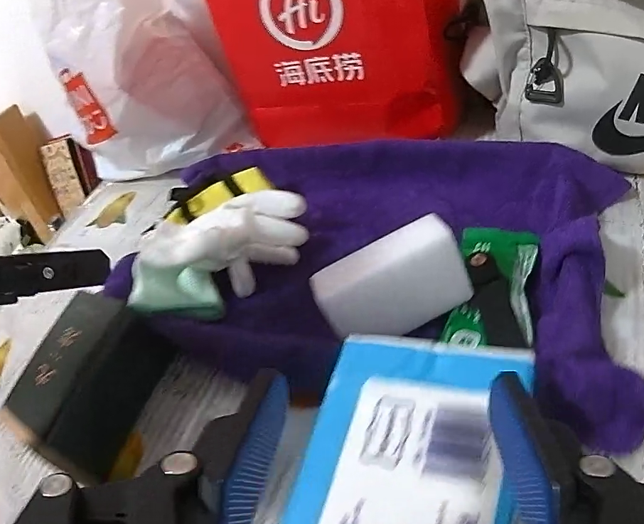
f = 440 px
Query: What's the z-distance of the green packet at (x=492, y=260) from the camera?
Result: 10.6 inches
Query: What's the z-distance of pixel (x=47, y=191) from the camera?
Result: 35.9 inches
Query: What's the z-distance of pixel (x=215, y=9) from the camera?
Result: 15.5 inches
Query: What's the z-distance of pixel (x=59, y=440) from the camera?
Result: 8.6 inches
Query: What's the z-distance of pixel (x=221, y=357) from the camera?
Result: 10.5 inches
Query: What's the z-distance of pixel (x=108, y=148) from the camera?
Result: 19.1 inches
